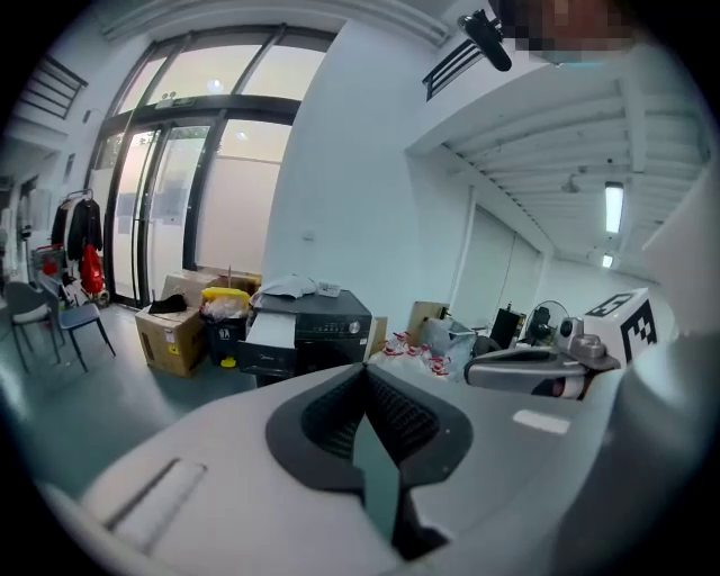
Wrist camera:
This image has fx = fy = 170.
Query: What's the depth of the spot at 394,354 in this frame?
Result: 1.192 m
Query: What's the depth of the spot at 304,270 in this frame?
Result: 1.514 m
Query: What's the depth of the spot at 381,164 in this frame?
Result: 1.496 m
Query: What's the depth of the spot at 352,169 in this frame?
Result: 1.423 m
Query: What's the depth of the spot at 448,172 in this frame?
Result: 1.767 m
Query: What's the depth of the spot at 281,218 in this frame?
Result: 1.332 m
